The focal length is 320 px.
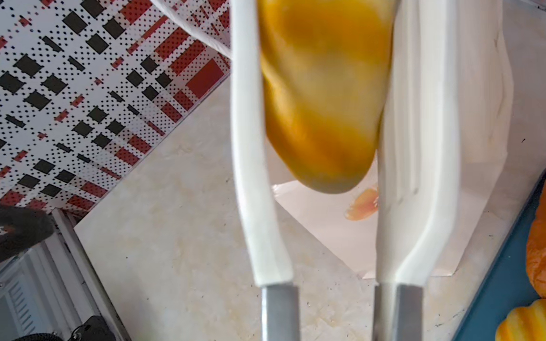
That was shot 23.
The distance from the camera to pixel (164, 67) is 61 centimeters.
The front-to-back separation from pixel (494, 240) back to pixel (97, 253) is 23 centimeters.
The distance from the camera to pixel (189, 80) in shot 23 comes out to 65 centimeters.
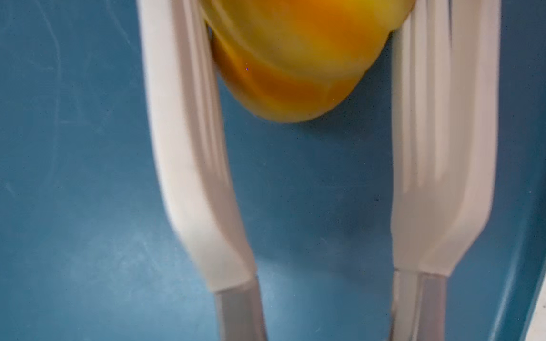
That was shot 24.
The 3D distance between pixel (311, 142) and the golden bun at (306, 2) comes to 6 centimeters.
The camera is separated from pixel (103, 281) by 14 centimeters.
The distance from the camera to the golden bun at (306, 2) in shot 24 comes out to 7 centimeters.
